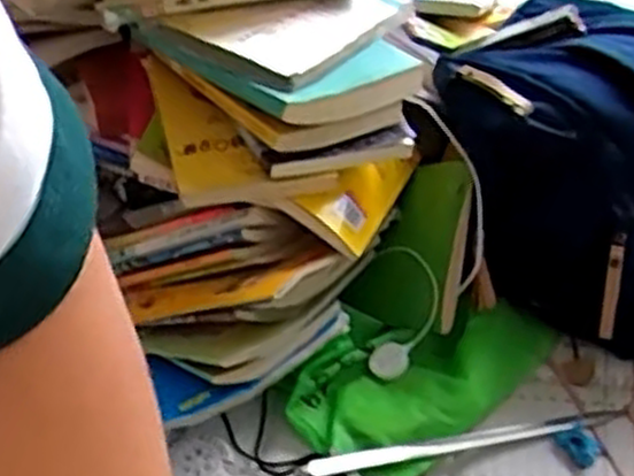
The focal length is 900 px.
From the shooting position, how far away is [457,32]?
3.902ft

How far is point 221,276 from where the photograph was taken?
868 millimetres

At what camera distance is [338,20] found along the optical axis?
88.5cm

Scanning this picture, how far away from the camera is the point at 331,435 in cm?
79.6

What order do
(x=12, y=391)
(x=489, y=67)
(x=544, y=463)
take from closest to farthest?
(x=12, y=391)
(x=544, y=463)
(x=489, y=67)

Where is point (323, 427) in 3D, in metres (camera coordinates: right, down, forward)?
(0.006, 0.175, 0.824)

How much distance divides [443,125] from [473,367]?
236 mm

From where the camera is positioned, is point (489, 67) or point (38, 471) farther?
point (489, 67)

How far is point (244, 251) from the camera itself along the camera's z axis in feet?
2.817

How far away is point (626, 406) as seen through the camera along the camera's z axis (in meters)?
0.842

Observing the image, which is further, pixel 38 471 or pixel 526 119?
pixel 526 119

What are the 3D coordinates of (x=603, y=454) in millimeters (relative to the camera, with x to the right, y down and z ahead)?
(257, 194, 793)

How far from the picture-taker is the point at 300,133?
30.39 inches

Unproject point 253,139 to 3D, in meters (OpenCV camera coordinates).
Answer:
(-0.056, -0.087, 0.796)

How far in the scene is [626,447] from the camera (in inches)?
31.61

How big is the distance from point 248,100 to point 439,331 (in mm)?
284

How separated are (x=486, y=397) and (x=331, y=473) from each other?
0.170 m

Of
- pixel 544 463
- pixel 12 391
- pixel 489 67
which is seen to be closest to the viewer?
pixel 12 391

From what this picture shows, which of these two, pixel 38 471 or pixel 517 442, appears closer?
pixel 38 471

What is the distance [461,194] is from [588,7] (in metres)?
0.334

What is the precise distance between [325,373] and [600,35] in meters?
0.473

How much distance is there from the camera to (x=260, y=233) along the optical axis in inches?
33.58

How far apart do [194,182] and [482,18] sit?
568 mm
